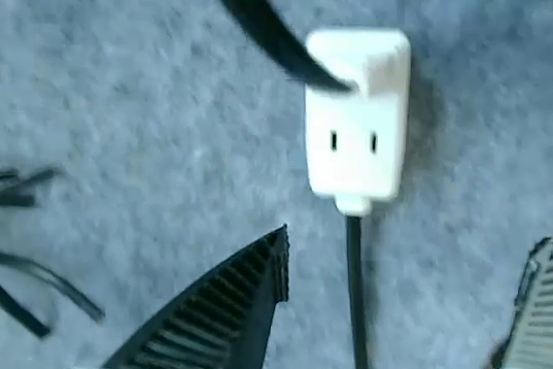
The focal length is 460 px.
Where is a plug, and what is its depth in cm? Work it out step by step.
Position in the image: (356, 127)
Opposite edges: (305, 121), (405, 123)
Size in pixels = √((405 − 305)² + (123 − 121)²) = 100 px
True size ≈ 2.9 cm
Depth = focal length × true size / size in pixels = 460 × 2.9 / 100 = 13.3 cm
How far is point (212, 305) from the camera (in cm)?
9.9
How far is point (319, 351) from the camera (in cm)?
19.0
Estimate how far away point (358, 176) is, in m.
0.143
